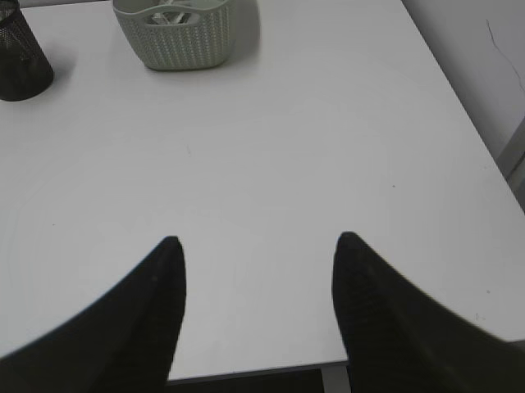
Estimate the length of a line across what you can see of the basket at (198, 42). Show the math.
Actual size ≈ 13.3 cm
Opposite edges: (125, 35), (235, 35)
Apparent size = 235 − 125 = 110 px
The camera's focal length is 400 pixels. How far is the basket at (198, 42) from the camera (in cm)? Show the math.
Depth = focal length × actual size ÷ apparent size = 400 × 13.3 ÷ 110 = 48.4 cm
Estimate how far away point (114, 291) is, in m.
0.087
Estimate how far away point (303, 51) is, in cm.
54.7
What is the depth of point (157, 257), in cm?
10.1
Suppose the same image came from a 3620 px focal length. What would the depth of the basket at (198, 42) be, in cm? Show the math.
Depth = focal length × actual size ÷ apparent size = 3620 × 13.3 ÷ 110 = 437.7 cm
